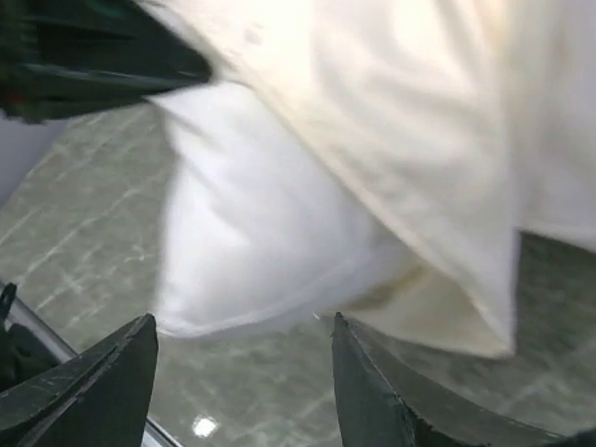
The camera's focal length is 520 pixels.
Prompt: In the image, is the white pillow located at (268, 245) down or up with respect to the soft cloth located at (483, 93)?
Response: down

Prompt: The white pillow located at (268, 245) doesn't move. Which way, right or left, does the soft cloth located at (483, 93) need to travel in the image to reach it?
Response: left

